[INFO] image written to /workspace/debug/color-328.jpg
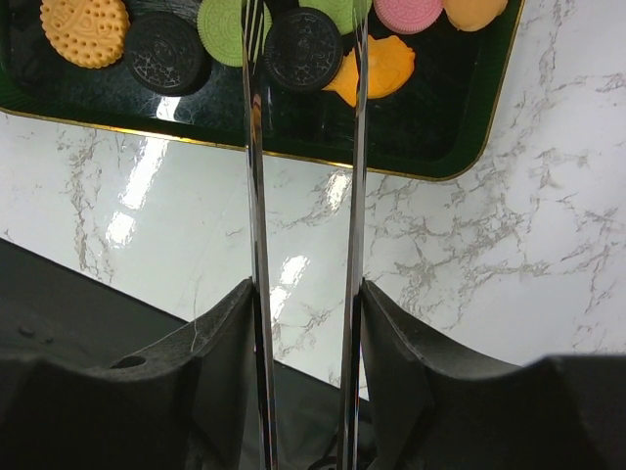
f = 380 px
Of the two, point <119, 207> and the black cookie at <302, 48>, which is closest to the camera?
The black cookie at <302, 48>.
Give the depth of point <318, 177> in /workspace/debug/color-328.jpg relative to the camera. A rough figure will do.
26 centimeters.
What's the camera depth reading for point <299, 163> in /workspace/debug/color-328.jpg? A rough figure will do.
26 centimeters.
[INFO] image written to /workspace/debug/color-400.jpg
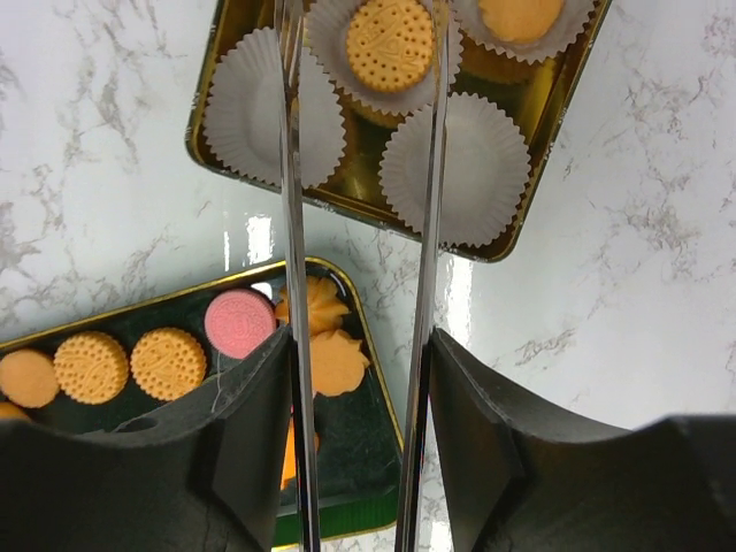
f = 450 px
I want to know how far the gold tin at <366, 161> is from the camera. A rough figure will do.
24 centimeters.
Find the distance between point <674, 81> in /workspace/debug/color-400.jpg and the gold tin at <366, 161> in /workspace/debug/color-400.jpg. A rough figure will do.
17 centimeters.
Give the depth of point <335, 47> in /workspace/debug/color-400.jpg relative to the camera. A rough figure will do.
23 centimeters.
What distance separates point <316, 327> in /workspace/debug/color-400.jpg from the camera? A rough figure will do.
27 centimeters.
